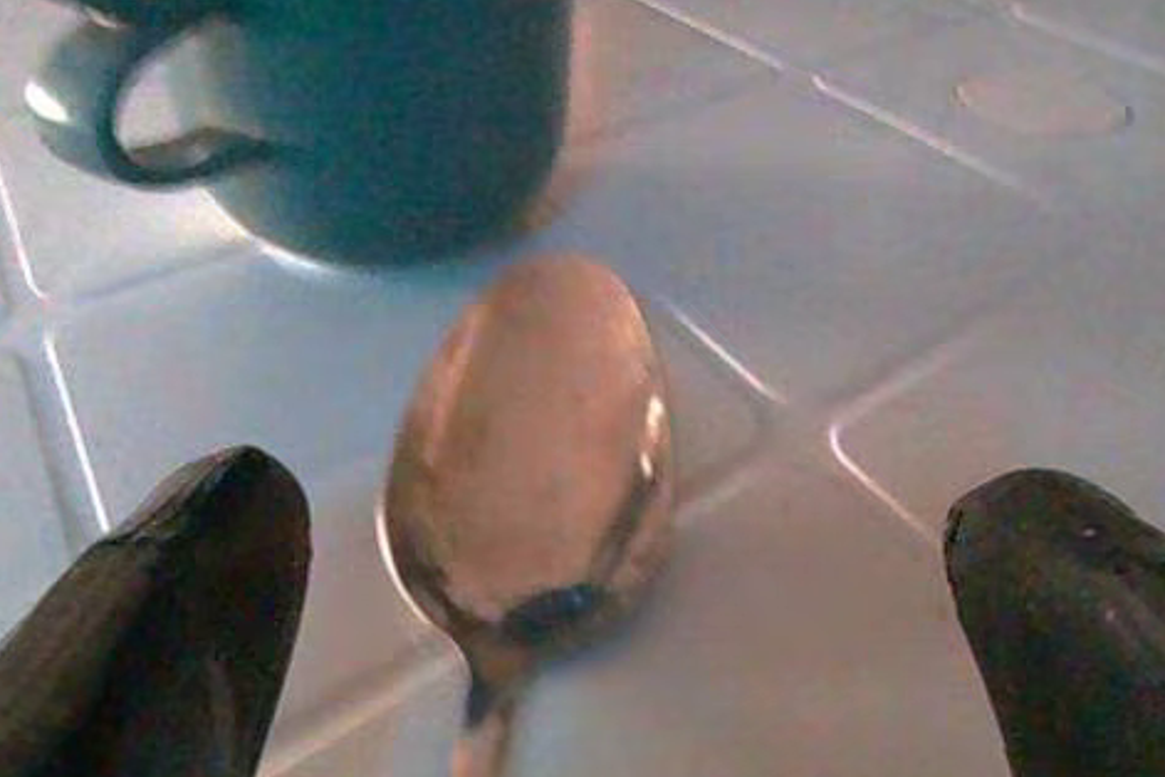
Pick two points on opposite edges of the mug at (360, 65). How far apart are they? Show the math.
Real size ≈ 8.4 cm
Edges: (40, 65), (567, 65)
Size in pixels = 567 - 40 = 527 px
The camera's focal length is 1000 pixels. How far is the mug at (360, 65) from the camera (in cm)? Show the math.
Distance = focal length * real size / size in pixels = 1000 * 8.4 / 527 = 15.9 cm
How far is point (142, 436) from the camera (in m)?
0.14
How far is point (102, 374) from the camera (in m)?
0.16
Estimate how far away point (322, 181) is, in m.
0.16
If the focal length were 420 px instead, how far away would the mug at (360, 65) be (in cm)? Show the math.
Distance = focal length * real size / size in pixels = 420 * 8.4 / 527 = 6.7 cm
